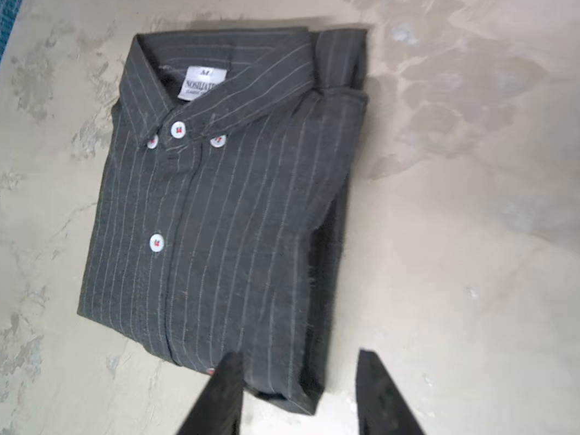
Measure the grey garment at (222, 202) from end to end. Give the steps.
Real span ~ 22.7 cm
Opposite edges: (197, 369), (248, 31)
Span in the image = sqrt((248 - 197)**2 + (369 - 31)**2) = 342 px
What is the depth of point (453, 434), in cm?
19.9
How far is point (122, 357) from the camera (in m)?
0.310
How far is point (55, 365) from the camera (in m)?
0.343
